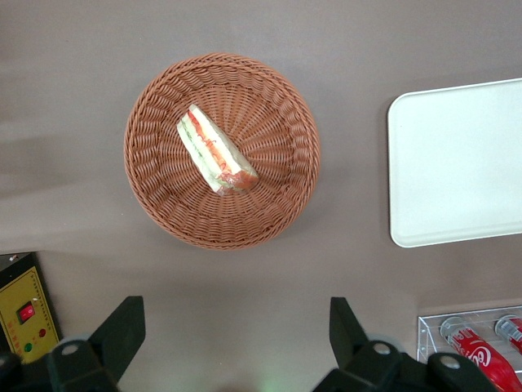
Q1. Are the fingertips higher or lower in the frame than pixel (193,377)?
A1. In the frame, the fingertips appear higher than pixel (193,377).

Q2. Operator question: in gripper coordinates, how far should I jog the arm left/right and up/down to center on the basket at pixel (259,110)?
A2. It's 0.9 cm to the right and 13.5 cm up in the gripper's frame.

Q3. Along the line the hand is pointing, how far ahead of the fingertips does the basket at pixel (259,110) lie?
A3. I'd say 35.6 cm.

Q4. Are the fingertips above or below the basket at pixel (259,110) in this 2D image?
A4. The fingertips appear below the basket at pixel (259,110) in the 2D image.

